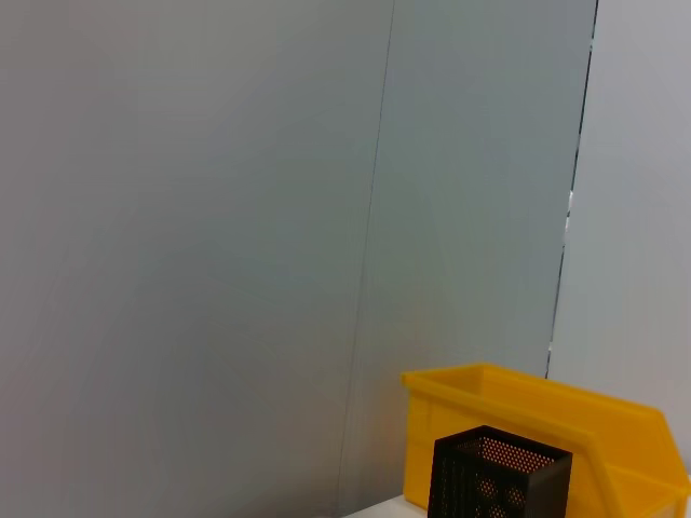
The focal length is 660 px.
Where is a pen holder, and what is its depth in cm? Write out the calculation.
Location: (497, 475)
Edge pixels: (432, 471), (570, 471)
Span in pixels = 570 - 432 = 138 px
True span ~ 9.5 cm
Distance from the camera = focal length * true span / span in pixels = 660 * 9.5 / 138 = 45.4 cm
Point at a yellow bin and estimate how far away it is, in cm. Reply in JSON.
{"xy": [605, 425], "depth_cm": 60.4}
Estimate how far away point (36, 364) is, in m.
0.422
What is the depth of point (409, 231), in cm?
65.7
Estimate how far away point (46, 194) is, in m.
0.414
